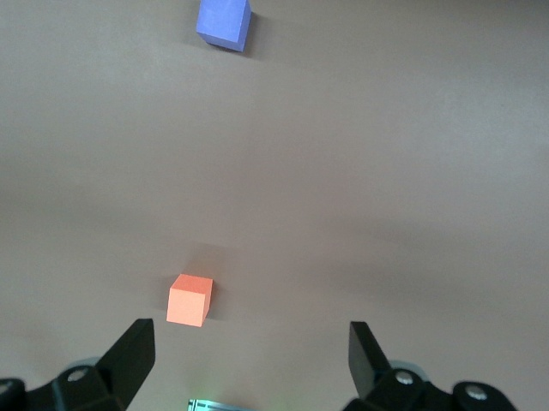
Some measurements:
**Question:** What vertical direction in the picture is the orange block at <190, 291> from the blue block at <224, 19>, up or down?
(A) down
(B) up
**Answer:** A

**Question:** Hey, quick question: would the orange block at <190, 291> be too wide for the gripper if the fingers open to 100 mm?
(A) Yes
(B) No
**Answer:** B

